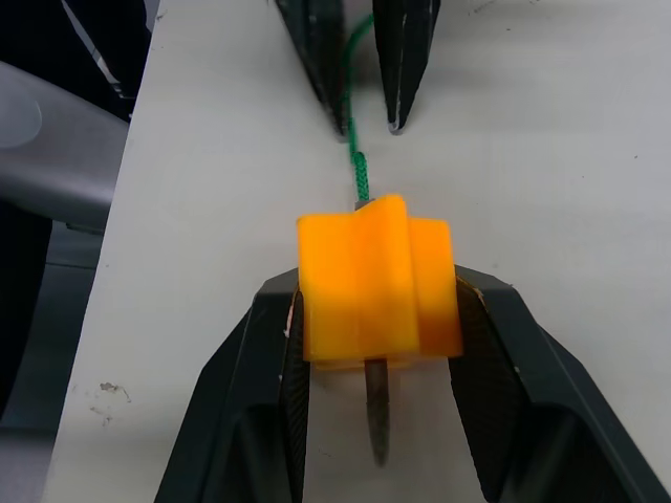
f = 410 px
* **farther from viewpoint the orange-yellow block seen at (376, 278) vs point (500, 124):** point (500, 124)
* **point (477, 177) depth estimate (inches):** 4.5
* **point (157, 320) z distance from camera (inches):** 4.0
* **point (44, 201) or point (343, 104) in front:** point (343, 104)
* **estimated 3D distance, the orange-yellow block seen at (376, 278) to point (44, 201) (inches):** 10.0
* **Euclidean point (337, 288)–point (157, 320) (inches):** 1.9
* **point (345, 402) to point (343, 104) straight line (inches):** 3.1
